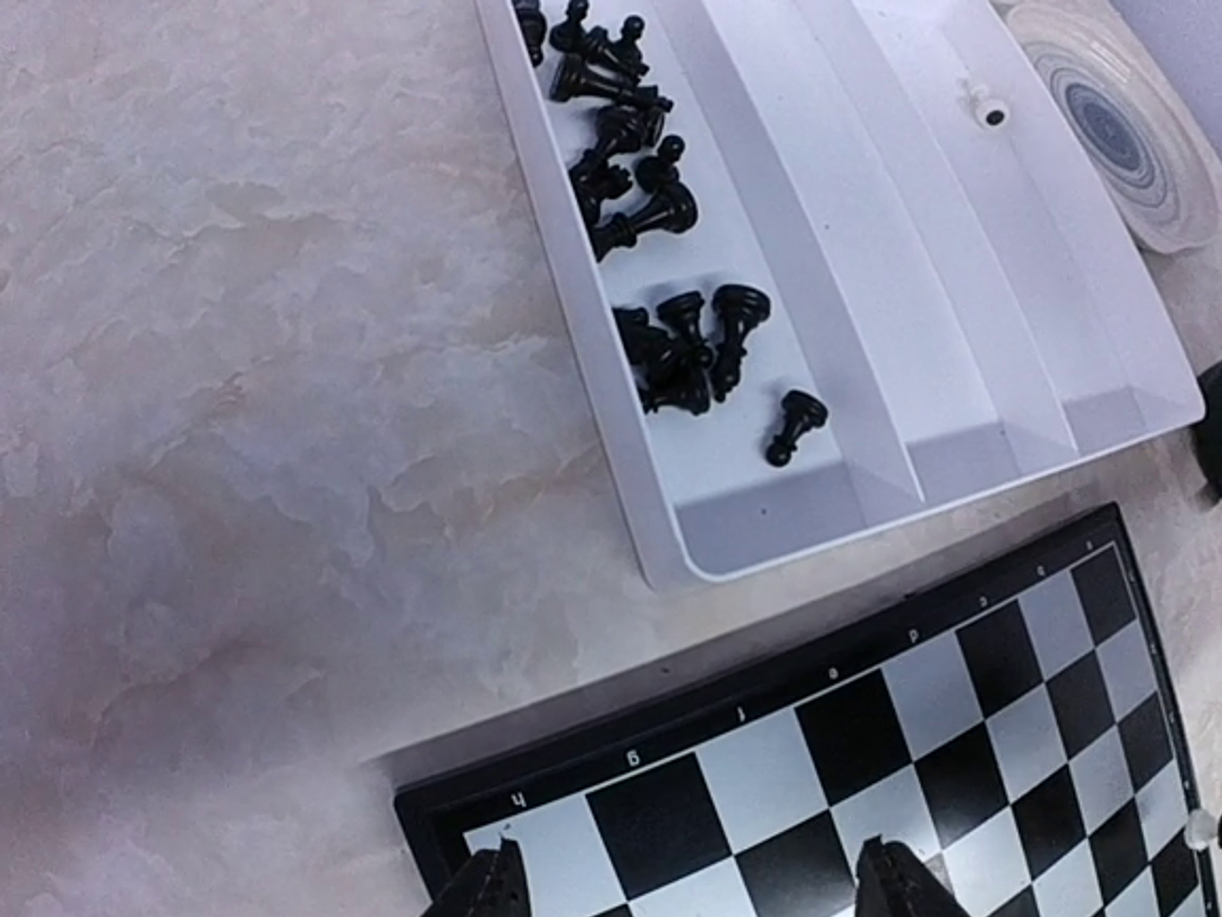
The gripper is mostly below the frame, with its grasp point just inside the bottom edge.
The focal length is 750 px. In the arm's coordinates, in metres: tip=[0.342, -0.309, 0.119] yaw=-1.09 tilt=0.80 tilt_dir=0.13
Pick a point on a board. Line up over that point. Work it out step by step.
Board: pixel (786, 775)
Spot straight below the gripper: (568, 811)
Error right in the picture: about 0.061 m
Error up in the picture: about 0.007 m
Picture right, in the arm's axes = (cos(yaw), sin(yaw)) = (cos(-1.09), sin(-1.09)) = (0.462, -0.887)
Picture up, in the arm's axes = (-sin(yaw), cos(yaw)) = (0.887, 0.462)
Move = error right * picture right + error up * picture up = 0.061 * (0.462, -0.887) + 0.007 * (0.887, 0.462) = (0.034, -0.051) m
Goal = tip + move = (0.342, -0.309) + (0.034, -0.051) = (0.376, -0.360) m
Distance to move = sqrt(0.034^2 + (-0.051)^2) = 0.061 m
Lined up already (within 0.02 m)? 0.061 >= 0.02, so no
